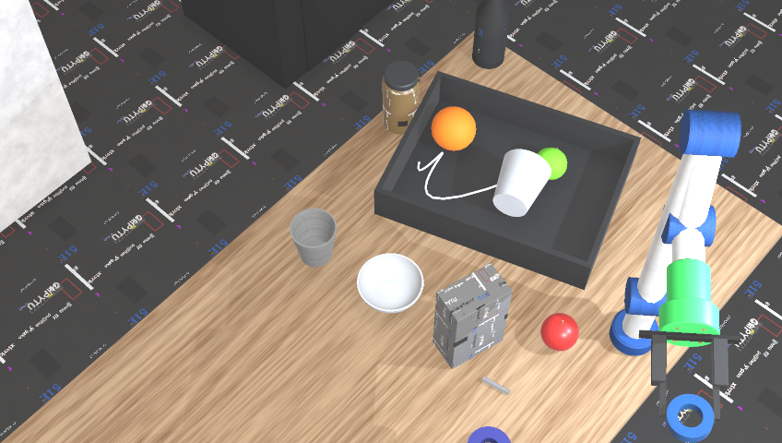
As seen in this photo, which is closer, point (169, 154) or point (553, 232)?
point (553, 232)

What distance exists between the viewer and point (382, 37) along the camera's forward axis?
11.275 feet

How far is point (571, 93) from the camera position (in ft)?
7.025

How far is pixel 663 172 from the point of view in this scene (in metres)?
2.040

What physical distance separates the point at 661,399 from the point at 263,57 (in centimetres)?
212.5

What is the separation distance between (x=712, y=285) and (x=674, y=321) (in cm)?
49.7

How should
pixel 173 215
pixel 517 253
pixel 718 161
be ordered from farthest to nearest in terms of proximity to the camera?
1. pixel 173 215
2. pixel 517 253
3. pixel 718 161

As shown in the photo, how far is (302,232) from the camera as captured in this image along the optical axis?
6.301 feet

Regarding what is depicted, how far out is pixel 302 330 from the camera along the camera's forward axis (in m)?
1.860

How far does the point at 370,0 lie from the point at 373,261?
1.679m

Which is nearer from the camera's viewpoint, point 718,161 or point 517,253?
point 718,161

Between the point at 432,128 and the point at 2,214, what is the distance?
1508 mm

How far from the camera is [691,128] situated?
1384 millimetres

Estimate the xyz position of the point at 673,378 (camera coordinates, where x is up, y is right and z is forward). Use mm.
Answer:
(-404, 727, 2807)

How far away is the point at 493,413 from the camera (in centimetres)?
177.9

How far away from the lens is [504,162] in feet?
6.446

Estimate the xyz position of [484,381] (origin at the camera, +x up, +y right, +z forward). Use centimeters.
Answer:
(-26.4, 15.5, 180.3)

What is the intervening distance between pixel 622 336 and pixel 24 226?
1.885 metres

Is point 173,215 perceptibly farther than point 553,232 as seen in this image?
Yes

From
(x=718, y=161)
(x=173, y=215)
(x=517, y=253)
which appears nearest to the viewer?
(x=718, y=161)

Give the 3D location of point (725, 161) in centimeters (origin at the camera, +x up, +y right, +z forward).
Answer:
(17.3, 97.3, 317.8)

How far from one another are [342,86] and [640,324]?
1751mm

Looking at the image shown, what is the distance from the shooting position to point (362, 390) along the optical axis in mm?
1800
